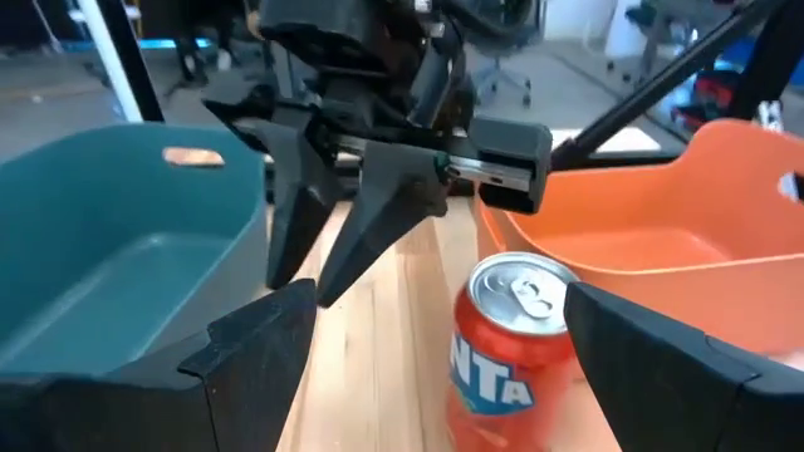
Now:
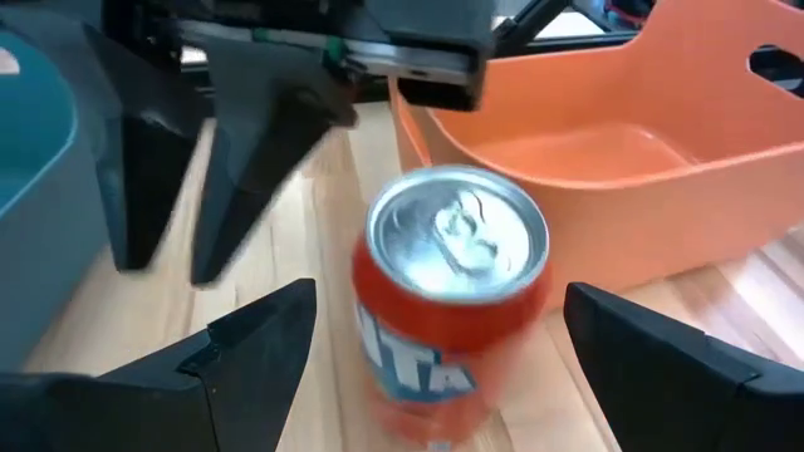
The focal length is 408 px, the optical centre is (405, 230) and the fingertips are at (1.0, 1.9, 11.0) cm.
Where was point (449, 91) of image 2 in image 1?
[516, 195]
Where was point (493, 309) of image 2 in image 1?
[548, 342]
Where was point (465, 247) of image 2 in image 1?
[531, 302]
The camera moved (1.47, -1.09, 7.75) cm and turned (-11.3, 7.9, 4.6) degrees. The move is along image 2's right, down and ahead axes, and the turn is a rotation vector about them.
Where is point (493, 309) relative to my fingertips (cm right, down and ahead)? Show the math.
In image 1: (548, 342)
Lens distortion: small
Without the rotation = (548, 342) rotated by (11.3, -7.9, -4.6) degrees = (489, 248)
Shift in y = 248 - 309 = -61 px
Pixels from centre = 248 - 230 = 18 px
Depth = (focal length * move down - pixels from centre * move ahead) / shift = (408 * (-1.09) - 18 * 7.75) / (-61) = (-444.72 - 139.5) / (-61) = -584.22 / (-61) = 9.6 cm
Right of the camera = (x - centre x) * depth / focal length = (493 - 405) * 9.6 / 408 = 2.1 cm
Down from the camera = (y - centre y) * depth / focal length = (309 - 230) * 9.6 / 408 = 1.9 cm
Offset = (right, down, depth) - fingertips = (2.1, 1.9, 9.6) - (1.0, 1.9, 11.0) = (1.1, 0.0, -1.4) cm
Would the fingertips close on that exact spot? yes
